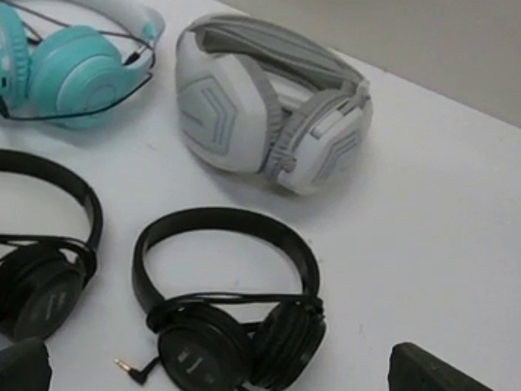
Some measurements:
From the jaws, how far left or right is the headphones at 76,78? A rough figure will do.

left by 12 cm

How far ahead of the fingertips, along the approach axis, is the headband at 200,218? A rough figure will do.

28 cm

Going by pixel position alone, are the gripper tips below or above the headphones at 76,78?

below

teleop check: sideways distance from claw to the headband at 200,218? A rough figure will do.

left by 3 cm

